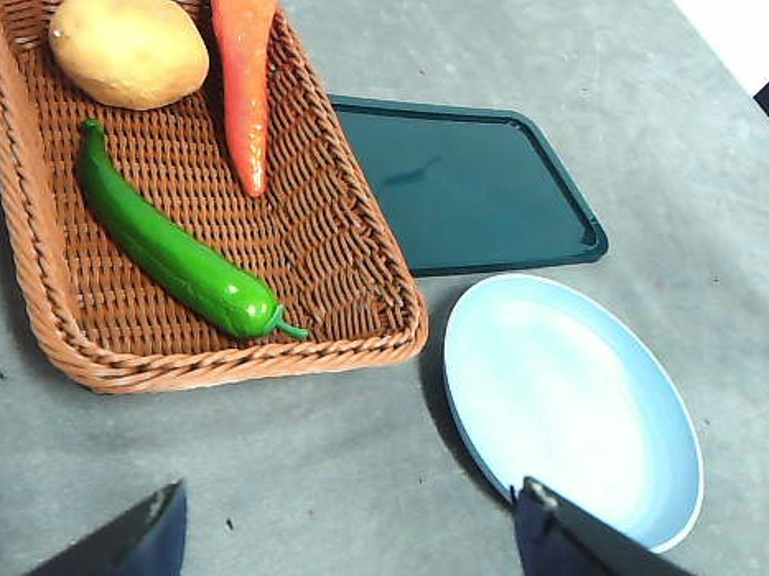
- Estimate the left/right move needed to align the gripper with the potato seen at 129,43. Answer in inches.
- Left by 4.7 in
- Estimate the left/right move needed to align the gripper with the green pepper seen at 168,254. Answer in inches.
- Left by 3.6 in
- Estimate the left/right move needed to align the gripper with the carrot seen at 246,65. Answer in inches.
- Left by 2.5 in
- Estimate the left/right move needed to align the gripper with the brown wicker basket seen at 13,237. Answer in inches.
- Left by 5.4 in
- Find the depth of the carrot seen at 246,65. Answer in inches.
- 17.5 in
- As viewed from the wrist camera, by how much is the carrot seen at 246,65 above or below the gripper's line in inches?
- Up by 3.0 in
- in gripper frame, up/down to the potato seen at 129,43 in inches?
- Up by 3.4 in
